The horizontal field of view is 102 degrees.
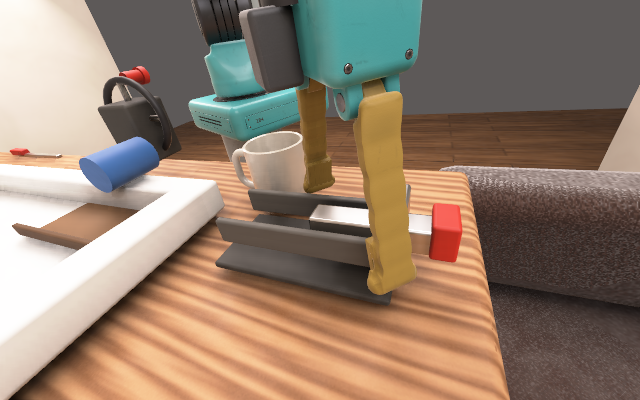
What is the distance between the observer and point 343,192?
0.386 m

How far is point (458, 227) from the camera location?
0.601ft

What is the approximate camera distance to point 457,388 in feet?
0.543

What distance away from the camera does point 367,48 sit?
0.347 ft

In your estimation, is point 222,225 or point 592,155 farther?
point 592,155

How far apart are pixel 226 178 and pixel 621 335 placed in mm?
852

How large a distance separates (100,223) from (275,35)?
15.59 inches

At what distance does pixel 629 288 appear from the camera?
0.519 m

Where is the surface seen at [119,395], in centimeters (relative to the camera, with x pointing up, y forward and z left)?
(-14.2, 18.8, 14.5)

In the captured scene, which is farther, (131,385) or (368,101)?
(131,385)

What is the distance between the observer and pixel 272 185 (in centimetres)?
32.8

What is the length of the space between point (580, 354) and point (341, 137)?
2.482 meters

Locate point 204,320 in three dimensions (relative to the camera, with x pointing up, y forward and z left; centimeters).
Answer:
(-10.8, 23.1, 10.3)

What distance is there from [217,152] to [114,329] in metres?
2.883

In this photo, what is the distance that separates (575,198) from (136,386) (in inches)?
27.68

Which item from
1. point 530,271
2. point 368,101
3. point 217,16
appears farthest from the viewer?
point 530,271

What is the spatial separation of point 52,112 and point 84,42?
592mm

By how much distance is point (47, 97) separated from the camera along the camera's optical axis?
5.820 feet

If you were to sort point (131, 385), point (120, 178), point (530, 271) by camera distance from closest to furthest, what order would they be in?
1. point (131, 385)
2. point (120, 178)
3. point (530, 271)

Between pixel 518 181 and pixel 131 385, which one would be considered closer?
pixel 131 385

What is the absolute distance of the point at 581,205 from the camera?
486 mm

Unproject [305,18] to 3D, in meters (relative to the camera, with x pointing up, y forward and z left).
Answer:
(0.076, 0.108, 0.006)

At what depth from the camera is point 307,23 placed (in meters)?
0.108
